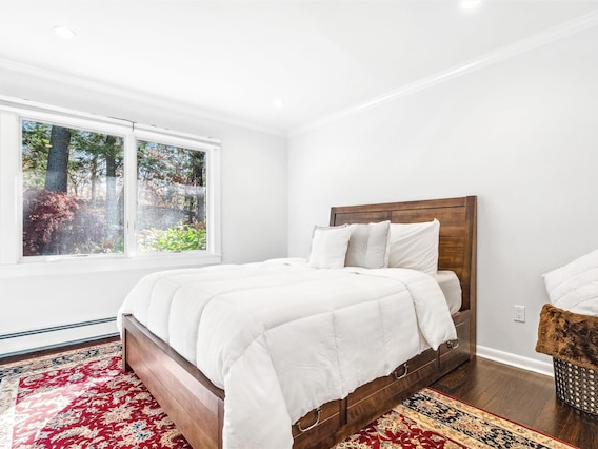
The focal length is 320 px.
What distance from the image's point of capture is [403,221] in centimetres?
314

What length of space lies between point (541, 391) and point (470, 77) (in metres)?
2.47

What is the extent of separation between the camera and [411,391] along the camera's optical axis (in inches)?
78.5

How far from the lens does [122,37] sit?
232cm

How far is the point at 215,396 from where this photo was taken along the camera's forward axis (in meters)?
1.25

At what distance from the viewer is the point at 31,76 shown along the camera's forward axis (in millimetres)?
2731

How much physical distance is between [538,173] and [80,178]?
4.00m

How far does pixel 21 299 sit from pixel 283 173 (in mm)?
3258

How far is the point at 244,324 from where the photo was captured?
1.29 metres

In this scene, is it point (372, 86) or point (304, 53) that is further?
point (372, 86)

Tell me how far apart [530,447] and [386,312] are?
867 millimetres

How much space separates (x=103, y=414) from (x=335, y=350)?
1.40m

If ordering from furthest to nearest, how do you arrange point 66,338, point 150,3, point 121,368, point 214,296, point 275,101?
point 275,101
point 66,338
point 121,368
point 150,3
point 214,296

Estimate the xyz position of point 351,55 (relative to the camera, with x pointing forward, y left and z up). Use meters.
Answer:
(2.63, -0.43, 1.40)

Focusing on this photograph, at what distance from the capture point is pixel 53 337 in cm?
278

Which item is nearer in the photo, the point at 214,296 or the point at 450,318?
the point at 214,296

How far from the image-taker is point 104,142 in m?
3.22

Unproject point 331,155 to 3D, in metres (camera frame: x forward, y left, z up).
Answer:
(4.04, -0.40, 0.88)

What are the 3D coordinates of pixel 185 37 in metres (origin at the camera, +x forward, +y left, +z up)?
(2.34, 0.85, 1.40)

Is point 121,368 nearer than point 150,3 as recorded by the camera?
No

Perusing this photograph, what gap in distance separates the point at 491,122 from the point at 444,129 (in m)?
0.39

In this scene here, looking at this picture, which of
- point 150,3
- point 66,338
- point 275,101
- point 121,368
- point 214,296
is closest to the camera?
point 214,296

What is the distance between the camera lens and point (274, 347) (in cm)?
130
